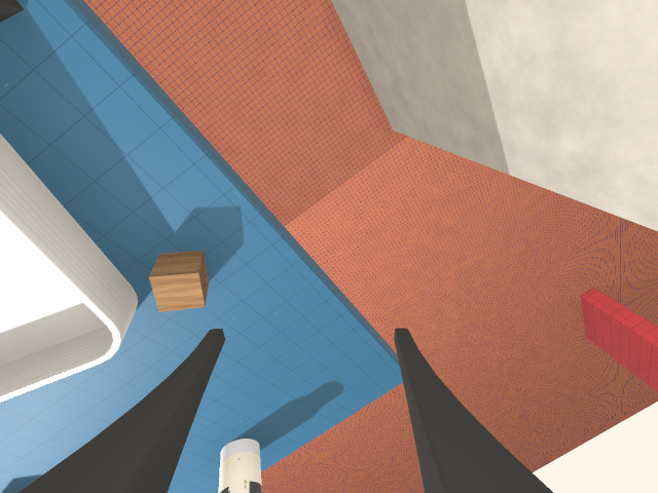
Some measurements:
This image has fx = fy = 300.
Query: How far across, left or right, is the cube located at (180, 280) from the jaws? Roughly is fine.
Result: Left by 10 centimeters
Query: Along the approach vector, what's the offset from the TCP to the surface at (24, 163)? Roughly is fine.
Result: 10 centimeters
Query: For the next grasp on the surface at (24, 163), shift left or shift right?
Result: Left
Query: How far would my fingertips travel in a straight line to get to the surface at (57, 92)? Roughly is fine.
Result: 19 centimeters
